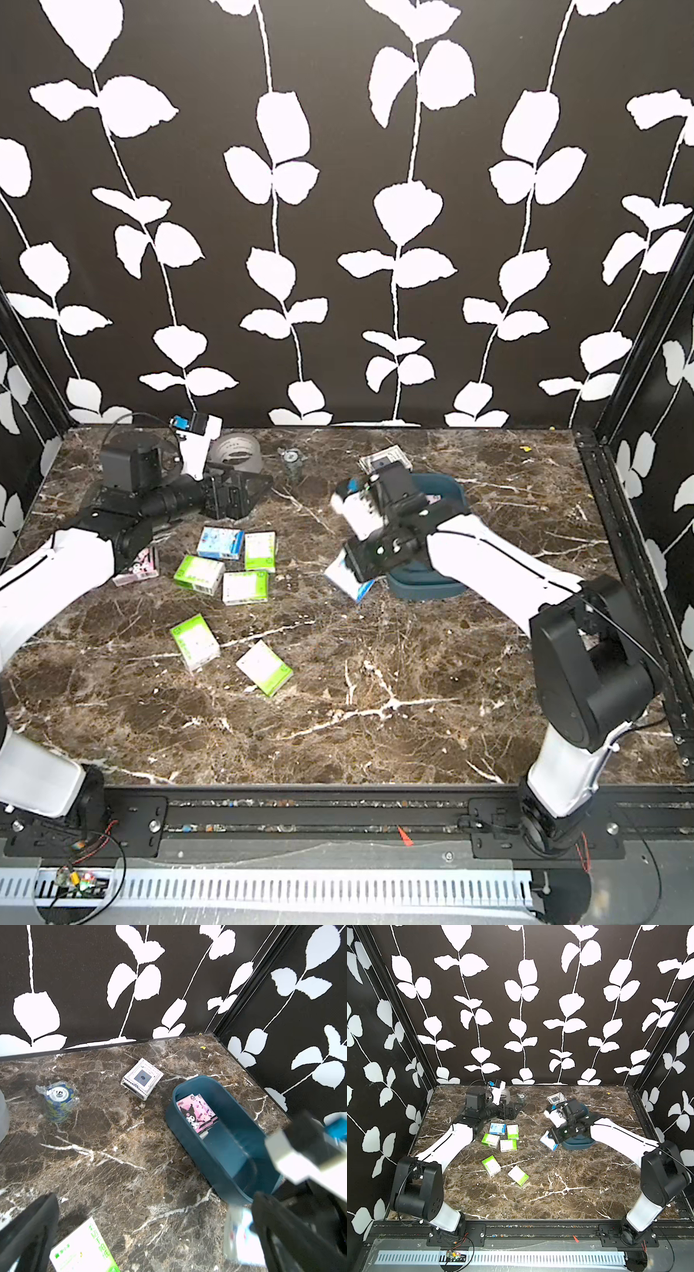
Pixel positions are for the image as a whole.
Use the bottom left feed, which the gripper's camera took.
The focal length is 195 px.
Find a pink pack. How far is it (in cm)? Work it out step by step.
Location: (198, 1112)
Edge pixels: (185, 1096), (209, 1127)
Apparent span = sqrt((209 - 185)^2 + (1127 - 1096)^2) = 39 px
True span: about 7.4 cm
Distance from the camera = focal length * true span / apparent span = 195 * 7.4 / 39 = 37.0 cm
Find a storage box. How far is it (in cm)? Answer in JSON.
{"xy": [215, 1163], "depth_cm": 32.6}
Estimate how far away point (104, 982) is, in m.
0.390
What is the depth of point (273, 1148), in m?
0.172
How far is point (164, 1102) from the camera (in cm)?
45.0
